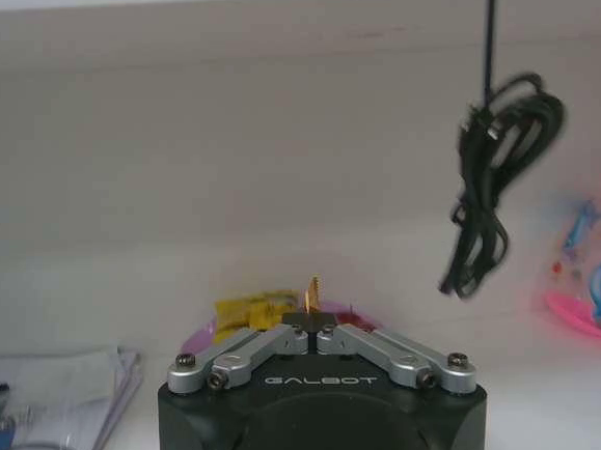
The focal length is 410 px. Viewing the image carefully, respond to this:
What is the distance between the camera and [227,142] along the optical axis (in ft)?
1.547

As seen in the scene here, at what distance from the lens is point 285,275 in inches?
20.66

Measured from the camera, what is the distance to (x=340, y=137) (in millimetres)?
484

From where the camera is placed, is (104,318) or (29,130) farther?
(104,318)

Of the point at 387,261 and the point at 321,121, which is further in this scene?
the point at 387,261

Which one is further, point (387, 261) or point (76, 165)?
point (387, 261)

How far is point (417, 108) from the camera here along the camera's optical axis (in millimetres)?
483

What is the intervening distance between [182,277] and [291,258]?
140 mm

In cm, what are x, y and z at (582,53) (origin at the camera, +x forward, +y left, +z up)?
(47.7, -32.5, 19.8)

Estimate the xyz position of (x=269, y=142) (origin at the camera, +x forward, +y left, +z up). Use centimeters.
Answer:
(47.7, 3.7, 9.7)

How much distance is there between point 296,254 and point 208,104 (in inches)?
8.27

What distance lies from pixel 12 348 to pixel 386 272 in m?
0.492

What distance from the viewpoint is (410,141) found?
0.494 m

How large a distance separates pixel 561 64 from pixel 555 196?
6.25 inches

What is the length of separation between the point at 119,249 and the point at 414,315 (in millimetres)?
390

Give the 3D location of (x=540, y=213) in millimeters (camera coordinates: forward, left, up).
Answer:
(536, -311, 15)

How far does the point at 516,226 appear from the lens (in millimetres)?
537

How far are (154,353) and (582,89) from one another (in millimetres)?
624

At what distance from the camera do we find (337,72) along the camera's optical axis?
0.461 m

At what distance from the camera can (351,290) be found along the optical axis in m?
0.537

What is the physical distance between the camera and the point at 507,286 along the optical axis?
0.560m
